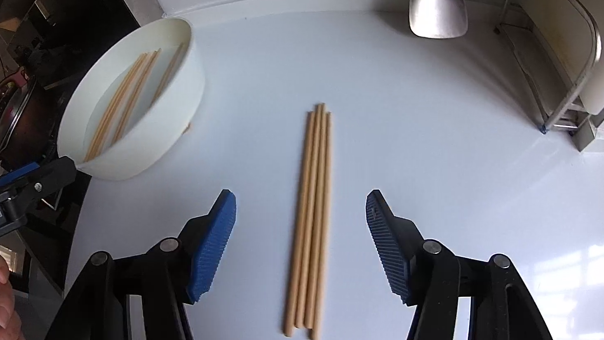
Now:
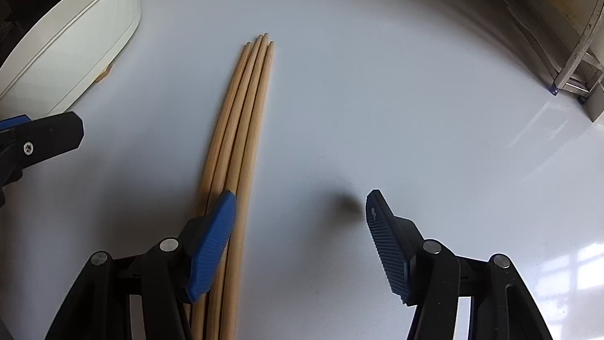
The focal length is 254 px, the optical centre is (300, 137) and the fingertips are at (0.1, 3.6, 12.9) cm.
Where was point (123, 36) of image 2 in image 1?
[197, 98]
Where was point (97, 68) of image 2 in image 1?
[182, 126]
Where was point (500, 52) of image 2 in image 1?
[501, 99]
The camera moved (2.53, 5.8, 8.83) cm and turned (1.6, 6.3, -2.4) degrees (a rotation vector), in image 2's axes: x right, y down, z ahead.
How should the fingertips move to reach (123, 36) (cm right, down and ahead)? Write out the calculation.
Match in image 1: (197, 98)
Lens distortion: too large to triangulate
Depth by eye ≈ 21.2 cm
Right of the camera ≈ -19.2 cm
Down from the camera ≈ -10.9 cm
Offset = (right, down, depth) − fingertips = (-19.2, -10.9, 21.2) − (0.1, 3.6, 12.9) = (-19.3, -14.5, 8.3) cm
Is that point where the fingertips would close? no
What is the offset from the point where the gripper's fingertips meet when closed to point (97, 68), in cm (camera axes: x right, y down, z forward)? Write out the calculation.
Match in image 1: (182, 126)
Lens distortion: too large to triangulate
Depth by eye ≈ 18.9 cm
Right of the camera ≈ -20.5 cm
Down from the camera ≈ -6.9 cm
Offset = (right, down, depth) − fingertips = (-20.5, -6.9, 18.9) − (0.1, 3.6, 12.9) = (-20.6, -10.5, 6.0) cm
Is that point where the fingertips would close? no
